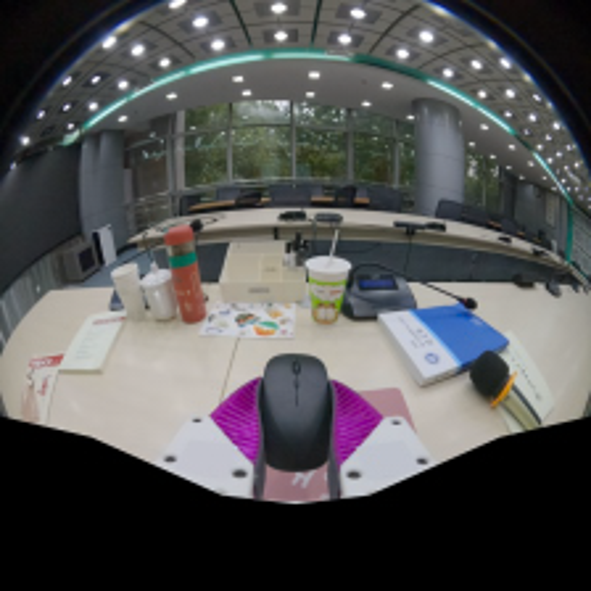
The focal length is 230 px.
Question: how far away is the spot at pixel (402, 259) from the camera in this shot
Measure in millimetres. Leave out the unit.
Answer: 2610

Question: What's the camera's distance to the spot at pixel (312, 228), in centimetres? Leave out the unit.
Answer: 157

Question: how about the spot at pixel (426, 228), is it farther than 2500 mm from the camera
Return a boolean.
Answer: False

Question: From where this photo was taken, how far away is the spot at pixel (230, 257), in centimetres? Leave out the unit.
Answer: 63

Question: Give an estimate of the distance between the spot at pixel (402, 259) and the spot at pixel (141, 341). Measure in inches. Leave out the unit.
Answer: 110

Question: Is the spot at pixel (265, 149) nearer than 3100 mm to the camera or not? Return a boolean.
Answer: False

